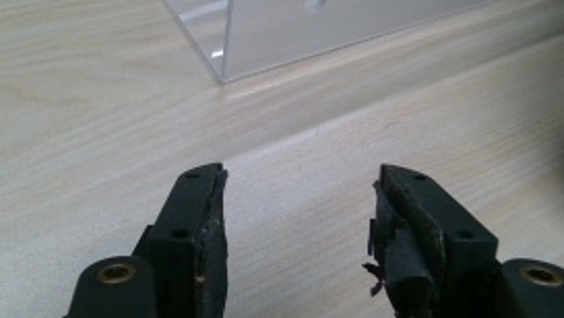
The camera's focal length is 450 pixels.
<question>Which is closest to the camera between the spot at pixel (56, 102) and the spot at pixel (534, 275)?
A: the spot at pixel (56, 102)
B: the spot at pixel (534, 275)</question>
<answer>B</answer>
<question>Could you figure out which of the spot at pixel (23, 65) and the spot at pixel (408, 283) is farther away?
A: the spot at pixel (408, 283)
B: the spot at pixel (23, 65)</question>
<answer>B</answer>
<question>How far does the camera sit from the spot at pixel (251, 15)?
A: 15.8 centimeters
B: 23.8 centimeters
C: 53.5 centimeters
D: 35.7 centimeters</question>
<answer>A</answer>
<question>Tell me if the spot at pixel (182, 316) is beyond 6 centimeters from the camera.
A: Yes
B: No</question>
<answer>A</answer>
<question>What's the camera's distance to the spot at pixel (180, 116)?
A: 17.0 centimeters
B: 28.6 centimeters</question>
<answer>A</answer>
